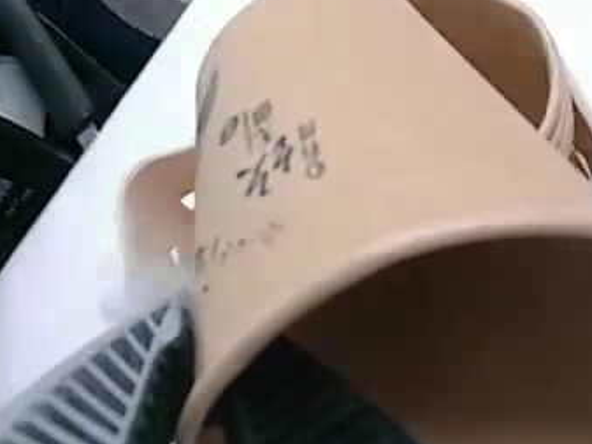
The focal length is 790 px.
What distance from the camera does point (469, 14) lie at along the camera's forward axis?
22.6 centimetres

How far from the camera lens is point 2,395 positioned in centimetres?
45.8

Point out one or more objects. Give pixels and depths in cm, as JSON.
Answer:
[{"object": "stacked cups", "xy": [545, 71], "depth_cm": 21.5}]

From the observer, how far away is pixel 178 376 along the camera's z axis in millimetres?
118

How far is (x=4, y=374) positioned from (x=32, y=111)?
1.412 ft

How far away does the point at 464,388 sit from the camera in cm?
16.6

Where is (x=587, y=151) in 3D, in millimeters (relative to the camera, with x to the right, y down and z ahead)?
(80, -19, 223)

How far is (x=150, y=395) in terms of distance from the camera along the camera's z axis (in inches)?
4.22

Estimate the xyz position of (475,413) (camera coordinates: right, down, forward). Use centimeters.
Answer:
(3.5, 3.8, 16.3)

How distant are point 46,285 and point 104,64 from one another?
0.638 metres

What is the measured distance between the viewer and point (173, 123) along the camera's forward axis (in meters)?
0.489

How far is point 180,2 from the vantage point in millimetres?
1544

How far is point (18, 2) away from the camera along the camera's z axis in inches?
31.86
